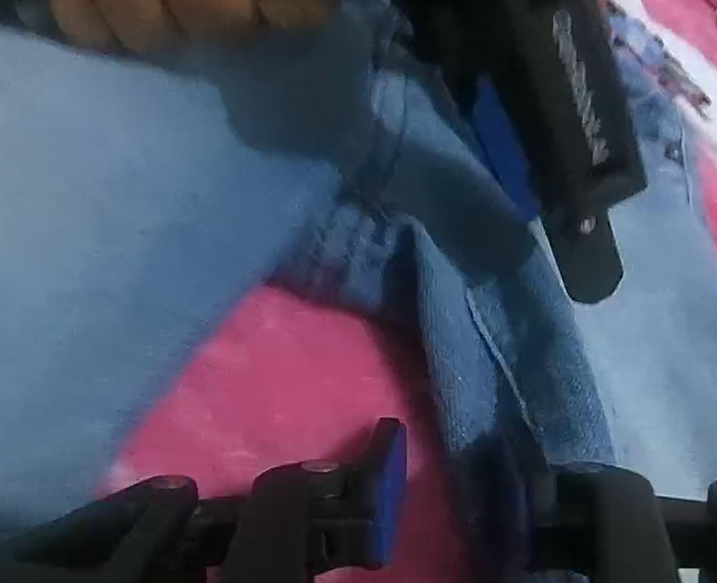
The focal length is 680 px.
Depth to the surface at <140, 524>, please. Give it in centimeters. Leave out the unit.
7.9
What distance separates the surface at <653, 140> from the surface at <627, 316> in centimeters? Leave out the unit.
13.9
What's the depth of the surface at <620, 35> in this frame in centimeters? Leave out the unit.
43.2
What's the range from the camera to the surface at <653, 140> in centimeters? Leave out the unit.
32.2
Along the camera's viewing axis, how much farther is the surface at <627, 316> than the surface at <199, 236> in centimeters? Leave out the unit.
8.0
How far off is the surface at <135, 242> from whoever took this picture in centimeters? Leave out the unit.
13.8
